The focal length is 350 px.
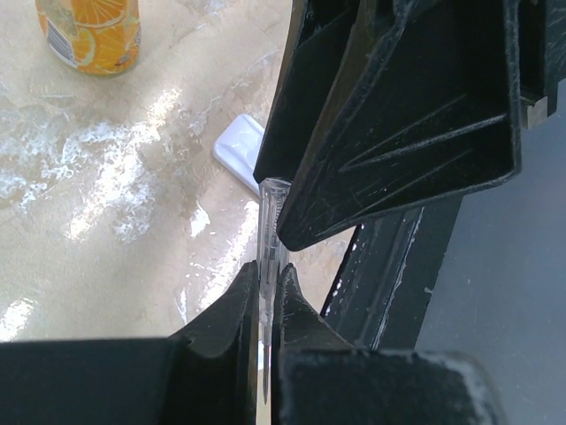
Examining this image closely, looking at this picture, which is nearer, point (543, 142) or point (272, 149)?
point (272, 149)

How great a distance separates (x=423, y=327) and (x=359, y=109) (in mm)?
327

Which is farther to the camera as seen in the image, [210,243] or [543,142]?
[543,142]

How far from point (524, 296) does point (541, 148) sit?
21.7 centimetres

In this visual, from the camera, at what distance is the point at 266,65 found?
33.1 cm

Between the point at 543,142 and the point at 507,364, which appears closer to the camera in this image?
the point at 507,364

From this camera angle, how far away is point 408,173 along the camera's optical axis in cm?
11.3

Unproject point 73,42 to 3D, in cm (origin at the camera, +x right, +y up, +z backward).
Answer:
(-14.1, 11.4, -22.4)

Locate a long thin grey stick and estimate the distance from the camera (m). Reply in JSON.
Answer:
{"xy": [271, 208], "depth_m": 0.133}

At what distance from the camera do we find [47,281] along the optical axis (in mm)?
238

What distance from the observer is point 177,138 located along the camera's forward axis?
28.7 centimetres

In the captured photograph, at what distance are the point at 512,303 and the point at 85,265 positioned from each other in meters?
0.470

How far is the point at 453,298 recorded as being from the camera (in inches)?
15.17

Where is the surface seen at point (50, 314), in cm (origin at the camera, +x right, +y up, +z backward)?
(-16.5, -6.9, -23.7)

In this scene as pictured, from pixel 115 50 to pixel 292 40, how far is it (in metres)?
0.173

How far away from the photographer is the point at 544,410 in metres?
0.425

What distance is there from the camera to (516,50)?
0.081m

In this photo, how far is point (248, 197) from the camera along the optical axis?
1.010 ft
